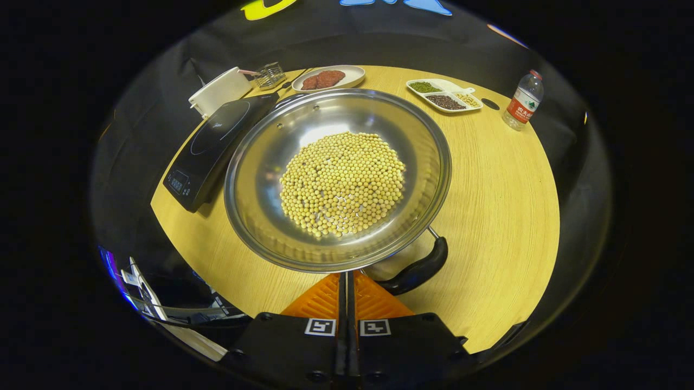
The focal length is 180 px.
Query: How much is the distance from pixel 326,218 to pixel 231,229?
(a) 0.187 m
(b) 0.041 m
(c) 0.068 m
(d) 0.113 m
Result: (a)
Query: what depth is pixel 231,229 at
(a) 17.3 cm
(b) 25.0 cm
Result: (b)
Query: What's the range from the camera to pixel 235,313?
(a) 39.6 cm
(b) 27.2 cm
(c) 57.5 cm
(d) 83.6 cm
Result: (c)
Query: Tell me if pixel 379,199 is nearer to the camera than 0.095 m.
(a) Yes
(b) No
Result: (b)
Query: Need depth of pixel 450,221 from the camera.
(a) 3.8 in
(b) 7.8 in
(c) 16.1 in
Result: (b)
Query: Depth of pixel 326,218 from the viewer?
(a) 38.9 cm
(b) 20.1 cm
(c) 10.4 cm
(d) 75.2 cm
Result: (b)
